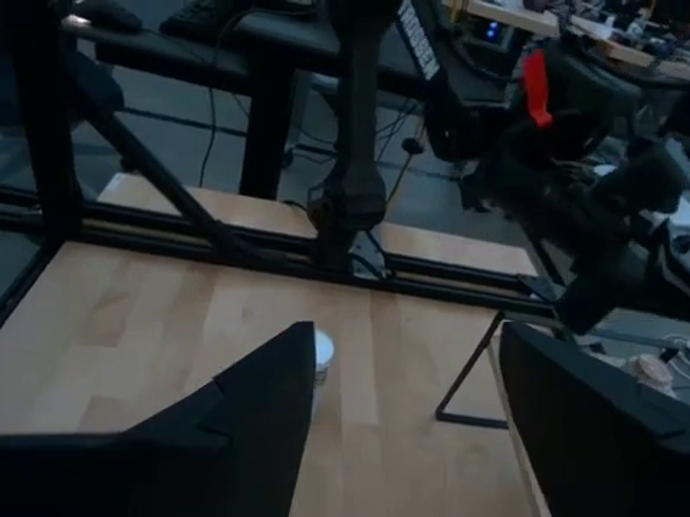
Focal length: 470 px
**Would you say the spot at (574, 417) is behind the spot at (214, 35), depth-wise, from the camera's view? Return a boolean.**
False

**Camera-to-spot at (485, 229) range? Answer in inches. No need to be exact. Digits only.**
99

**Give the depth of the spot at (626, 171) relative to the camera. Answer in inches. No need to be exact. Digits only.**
13

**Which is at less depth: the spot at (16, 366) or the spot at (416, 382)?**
spot at (16, 366)

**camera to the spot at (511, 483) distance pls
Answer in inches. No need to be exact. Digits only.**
20

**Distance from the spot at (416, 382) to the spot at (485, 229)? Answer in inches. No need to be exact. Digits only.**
82

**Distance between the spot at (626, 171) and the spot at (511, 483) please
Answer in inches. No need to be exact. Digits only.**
14

